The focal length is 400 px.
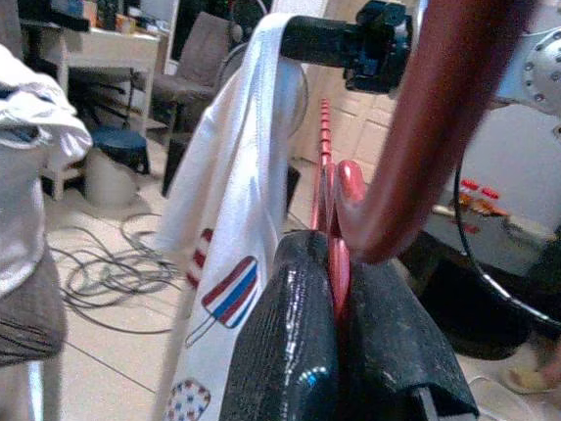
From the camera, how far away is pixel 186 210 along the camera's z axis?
1.142 feet

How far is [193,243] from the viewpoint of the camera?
0.354 meters

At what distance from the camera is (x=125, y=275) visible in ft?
4.221

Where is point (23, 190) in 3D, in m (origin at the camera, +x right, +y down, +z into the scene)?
(-0.388, -0.030, 0.605)

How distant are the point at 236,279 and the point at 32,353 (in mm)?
476

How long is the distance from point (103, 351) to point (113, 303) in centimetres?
17.4

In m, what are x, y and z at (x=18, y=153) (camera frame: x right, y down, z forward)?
(-0.347, -0.076, 0.531)

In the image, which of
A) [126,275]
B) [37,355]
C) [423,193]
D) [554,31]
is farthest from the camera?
[126,275]

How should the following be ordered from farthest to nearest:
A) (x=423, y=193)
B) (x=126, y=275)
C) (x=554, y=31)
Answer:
(x=126, y=275)
(x=554, y=31)
(x=423, y=193)

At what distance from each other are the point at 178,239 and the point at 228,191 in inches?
3.85

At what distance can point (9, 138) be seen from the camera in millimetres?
524

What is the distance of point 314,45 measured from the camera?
0.282 m

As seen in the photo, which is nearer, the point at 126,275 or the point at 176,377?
the point at 176,377

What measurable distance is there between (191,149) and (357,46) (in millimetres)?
154

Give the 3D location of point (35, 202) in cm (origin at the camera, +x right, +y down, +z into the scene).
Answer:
(-41.8, -1.4, 68.2)

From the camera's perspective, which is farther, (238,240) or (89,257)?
(89,257)

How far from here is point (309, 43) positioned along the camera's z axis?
28.1 cm

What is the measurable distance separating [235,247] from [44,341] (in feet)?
1.577

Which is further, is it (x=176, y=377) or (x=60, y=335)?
(x=60, y=335)

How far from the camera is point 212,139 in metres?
0.320

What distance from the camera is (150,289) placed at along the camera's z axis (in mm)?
1270

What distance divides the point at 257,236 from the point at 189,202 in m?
0.082

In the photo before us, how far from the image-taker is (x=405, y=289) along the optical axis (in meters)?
0.069
